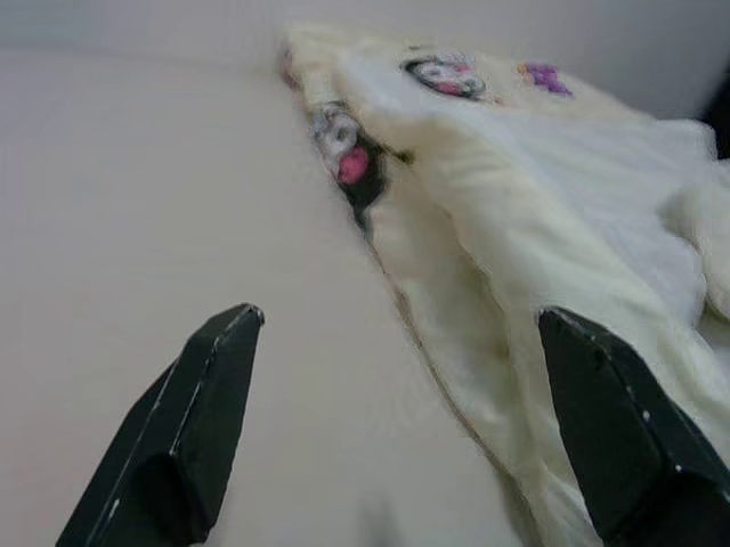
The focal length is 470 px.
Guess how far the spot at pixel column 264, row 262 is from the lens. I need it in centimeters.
around 35.1 cm
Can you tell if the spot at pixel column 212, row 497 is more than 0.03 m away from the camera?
yes
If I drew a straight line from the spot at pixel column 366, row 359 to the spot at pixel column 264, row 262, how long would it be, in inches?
around 4.6 in
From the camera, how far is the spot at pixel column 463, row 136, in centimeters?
around 31.1 cm
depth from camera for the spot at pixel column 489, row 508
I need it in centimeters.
around 22.4 cm
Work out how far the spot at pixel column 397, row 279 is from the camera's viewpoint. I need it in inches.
around 14.5 in
